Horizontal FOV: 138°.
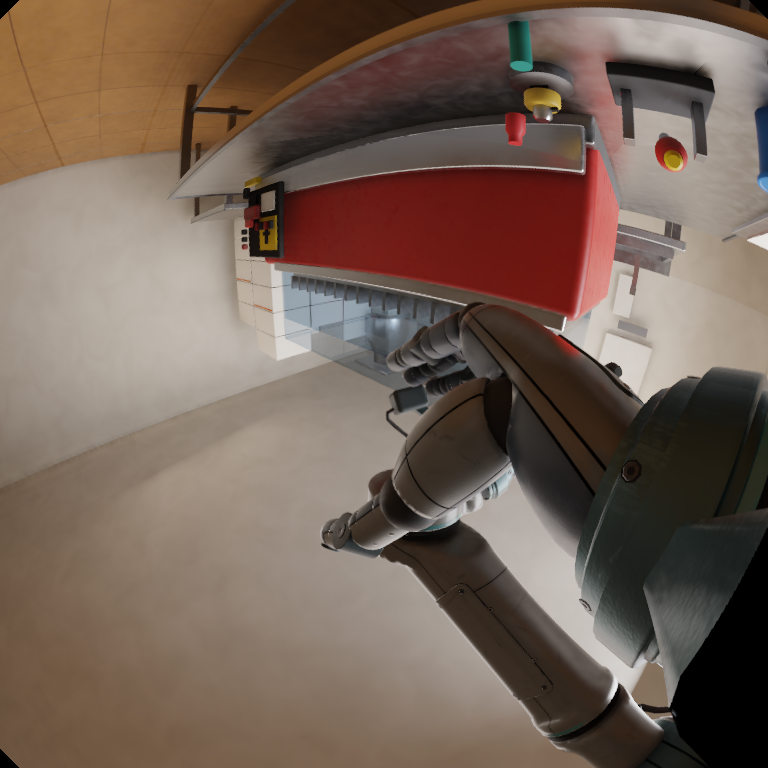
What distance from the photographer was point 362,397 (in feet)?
13.880

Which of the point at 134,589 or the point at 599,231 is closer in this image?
the point at 599,231

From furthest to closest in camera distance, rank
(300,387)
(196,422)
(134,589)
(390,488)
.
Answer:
(300,387), (196,422), (134,589), (390,488)

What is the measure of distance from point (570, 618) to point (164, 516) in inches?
129.65

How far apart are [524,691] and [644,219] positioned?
4.290m

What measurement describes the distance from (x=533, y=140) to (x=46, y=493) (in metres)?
4.599

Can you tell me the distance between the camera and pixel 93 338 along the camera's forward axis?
2.461 m

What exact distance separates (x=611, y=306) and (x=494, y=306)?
13.770 feet

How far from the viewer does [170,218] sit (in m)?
2.675

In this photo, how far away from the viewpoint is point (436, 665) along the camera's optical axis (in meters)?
1.347

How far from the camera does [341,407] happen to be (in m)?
3.979

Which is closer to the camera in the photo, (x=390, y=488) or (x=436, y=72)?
(x=390, y=488)

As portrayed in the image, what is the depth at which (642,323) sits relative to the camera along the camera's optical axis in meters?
2.912

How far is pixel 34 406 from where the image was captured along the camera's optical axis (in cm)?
201.8

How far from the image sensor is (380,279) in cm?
104.3

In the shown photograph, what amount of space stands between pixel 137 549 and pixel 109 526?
1.525ft

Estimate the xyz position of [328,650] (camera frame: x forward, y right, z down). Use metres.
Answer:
(1.422, -0.332, 1.592)

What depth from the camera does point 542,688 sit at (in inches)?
4.82

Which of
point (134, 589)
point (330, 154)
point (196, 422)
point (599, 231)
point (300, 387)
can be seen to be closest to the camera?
point (599, 231)

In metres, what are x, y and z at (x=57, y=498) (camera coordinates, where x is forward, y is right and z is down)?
(1.927, -3.430, 1.203)

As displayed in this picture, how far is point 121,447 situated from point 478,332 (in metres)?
4.247

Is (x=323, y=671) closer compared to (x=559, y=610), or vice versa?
(x=323, y=671)

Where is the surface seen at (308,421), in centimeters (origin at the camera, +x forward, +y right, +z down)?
(366.1, -88.6, 44.0)
